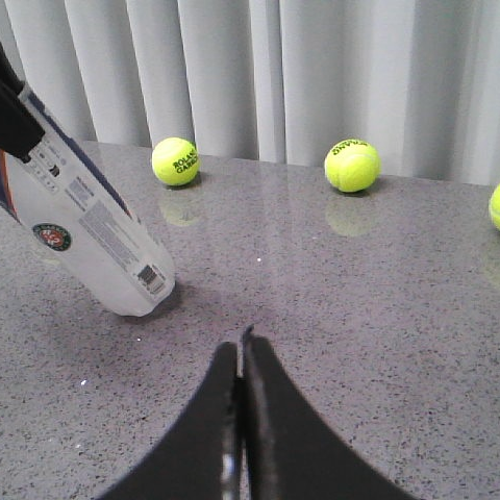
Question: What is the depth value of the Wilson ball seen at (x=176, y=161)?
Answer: about 70.8 centimeters

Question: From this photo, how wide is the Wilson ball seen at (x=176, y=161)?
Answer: about 6.7 centimeters

